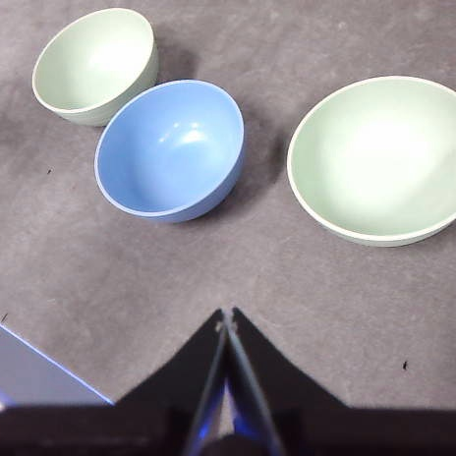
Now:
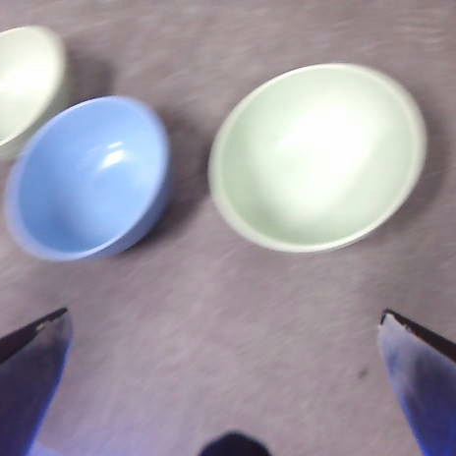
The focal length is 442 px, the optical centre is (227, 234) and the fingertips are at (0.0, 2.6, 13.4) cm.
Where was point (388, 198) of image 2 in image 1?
[450, 207]
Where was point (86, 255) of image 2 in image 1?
[157, 215]
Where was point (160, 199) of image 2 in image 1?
[231, 177]
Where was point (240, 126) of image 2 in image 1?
[316, 122]
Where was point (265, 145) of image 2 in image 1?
[336, 145]
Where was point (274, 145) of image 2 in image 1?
[344, 146]
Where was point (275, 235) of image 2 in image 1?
[336, 223]
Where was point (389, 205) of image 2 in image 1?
[450, 214]
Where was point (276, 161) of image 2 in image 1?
[344, 160]
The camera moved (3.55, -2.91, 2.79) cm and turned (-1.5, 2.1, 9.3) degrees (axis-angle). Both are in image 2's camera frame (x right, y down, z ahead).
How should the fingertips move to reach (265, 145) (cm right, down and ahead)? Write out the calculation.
Same point in image 1: (336, 145)
Lens distortion: small
Without the rotation = (336, 145) rotated by (1.5, -2.1, -9.3) degrees = (303, 119)
Parallax in x = 303 - 265 = 38 px
Pixels from centre = 303 - 227 = 76 px
Depth = (focal length * move right - pixels from centre * move ahead) / parallax = (442 * 3.55 - 76 * 2.79) / 38 = (1569.1 - 212.04) / 38 = 1357.06 / 38 = 35.7 cm
Right of the camera = (x - centre x) * depth / focal length = (265 - 227) * 35.7 / 442 = 3.1 cm
Down from the camera = (y - centre y) * depth / focal length = (145 - 234) * 35.7 / 442 = -7.2 cm
From the fingertips = (right, down, depth) - fingertips = (3.1, -7.2, 35.7) - (0.0, 2.6, 13.4) = (3.1, -9.8, 22.3) cm
Between the fingers? no
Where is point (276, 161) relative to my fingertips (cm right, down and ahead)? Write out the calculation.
Same point in image 1: (344, 160)
Lens distortion: small
Without the rotation = (344, 160) rotated by (1.5, -2.1, -9.3) degrees = (313, 132)
Parallax in x = 313 - 276 = 37 px
Pixels from centre = 313 - 227 = 86 px
Depth = (focal length * move right - pixels from centre * move ahead) / parallax = (442 * 3.55 - 86 * 2.79) / 37 = (1569.1 - 239.94) / 37 = 1329.16 / 37 = 35.9 cm
Right of the camera = (x - centre x) * depth / focal length = (276 - 227) * 35.9 / 442 = 4.0 cm
Down from the camera = (y - centre y) * depth / focal length = (161 - 234) * 35.9 / 442 = -5.9 cm
From the fingertips = (right, down, depth) - fingertips = (4.0, -5.9, 35.9) - (0.0, 2.6, 13.4) = (4.0, -8.5, 22.5) cm
Between the fingers? no
